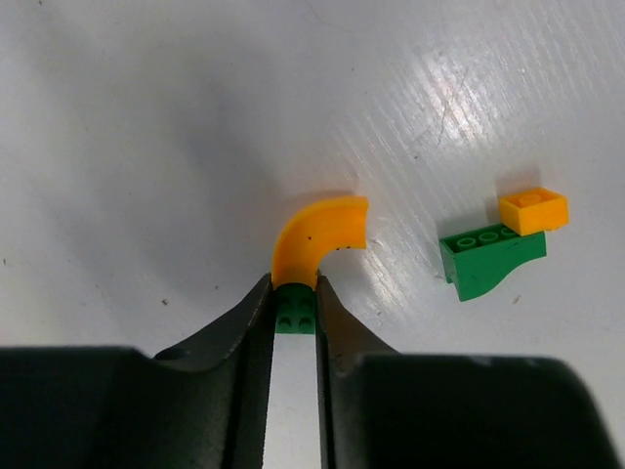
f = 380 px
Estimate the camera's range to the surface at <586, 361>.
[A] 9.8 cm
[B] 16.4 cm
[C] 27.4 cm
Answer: B
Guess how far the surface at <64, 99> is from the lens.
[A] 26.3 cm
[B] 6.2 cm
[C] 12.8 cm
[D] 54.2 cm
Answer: C
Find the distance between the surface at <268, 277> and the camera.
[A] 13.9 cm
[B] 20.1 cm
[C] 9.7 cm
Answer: A
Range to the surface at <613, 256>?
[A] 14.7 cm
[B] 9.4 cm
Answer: A
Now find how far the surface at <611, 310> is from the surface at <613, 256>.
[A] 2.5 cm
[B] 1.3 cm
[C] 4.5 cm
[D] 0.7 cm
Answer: A
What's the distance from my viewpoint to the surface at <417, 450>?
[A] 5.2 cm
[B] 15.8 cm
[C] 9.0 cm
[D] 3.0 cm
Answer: D
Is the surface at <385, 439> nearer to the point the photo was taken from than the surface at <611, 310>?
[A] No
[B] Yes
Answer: B
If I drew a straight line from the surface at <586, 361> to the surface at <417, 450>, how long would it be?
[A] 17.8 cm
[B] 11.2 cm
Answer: A
